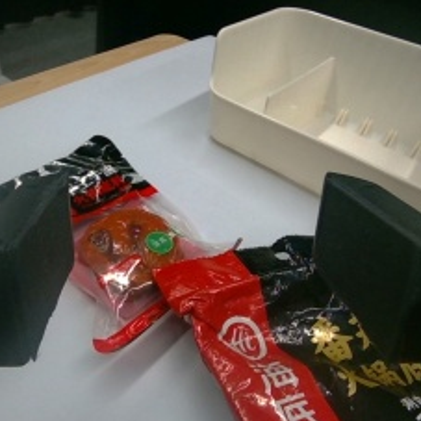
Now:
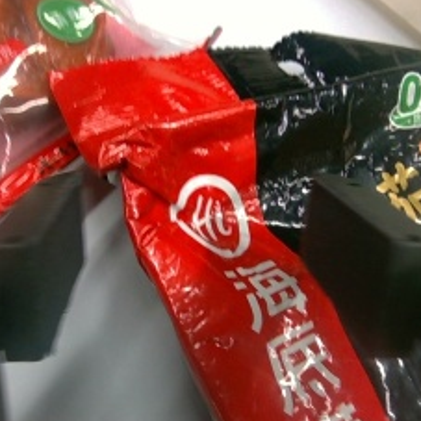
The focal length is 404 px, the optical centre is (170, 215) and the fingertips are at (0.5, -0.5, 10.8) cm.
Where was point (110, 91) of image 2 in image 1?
[183, 276]
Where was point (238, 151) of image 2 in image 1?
[253, 302]
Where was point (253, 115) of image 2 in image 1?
[258, 283]
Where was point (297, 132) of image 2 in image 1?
[287, 290]
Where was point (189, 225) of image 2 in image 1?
[229, 343]
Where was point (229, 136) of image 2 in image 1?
[247, 294]
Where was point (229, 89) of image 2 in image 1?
[246, 270]
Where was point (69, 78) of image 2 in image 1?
[162, 271]
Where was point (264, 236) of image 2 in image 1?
[273, 348]
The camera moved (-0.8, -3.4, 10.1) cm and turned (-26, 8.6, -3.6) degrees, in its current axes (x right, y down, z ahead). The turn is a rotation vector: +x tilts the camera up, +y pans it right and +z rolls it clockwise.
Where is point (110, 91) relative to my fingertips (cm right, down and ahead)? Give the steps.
Same point in image 1: (183, 276)
Lens distortion: small, but there's too little parallax to triangulate reliably
Estimated depth ≈ 11.3 cm
Right of the camera = (x - centre x) × depth / focal length = (110 - 170) × 11.3 / 404 = -1.7 cm
Down from the camera = (y - centre y) × depth / focal length = (91 - 215) × 11.3 / 404 = -3.5 cm
From the fingertips = (right, down, depth) - fingertips = (-1.7, -3.5, 11.3) - (0.5, -0.5, 10.8) = (-2.2, -3.0, 0.5) cm
Would closing now pinch that exact spot? no
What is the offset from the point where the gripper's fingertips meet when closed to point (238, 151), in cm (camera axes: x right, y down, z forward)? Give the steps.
Same point in image 1: (253, 302)
Lens distortion: small
With the camera's turn undone = (253, 302) rotated by (26, -8.6, 3.6) degrees = (191, 118)
Shift in x = 191 - 238 = -47 px
Pixels from centre = 191 - 170 = 21 px
Depth = (focal length × move right - pixels from centre × move ahead) / shift = (404 × (-0.8) - 21 × 10.1) / (-47) = (-323.2 - 212.1) / (-47) = -535.3 / (-47) = 11.4 cm
Right of the camera = (x - centre x) × depth / focal length = (238 - 170) × 11.4 / 404 = 1.9 cm
Down from the camera = (y - centre y) × depth / focal length = (151 - 215) × 11.4 / 404 = -1.8 cm
From the fingertips = (right, down, depth) - fingertips = (1.9, -1.8, 11.4) - (0.5, -0.5, 10.8) = (1.4, -1.3, 0.6) cm
Would closing now pinch that exact spot? maybe
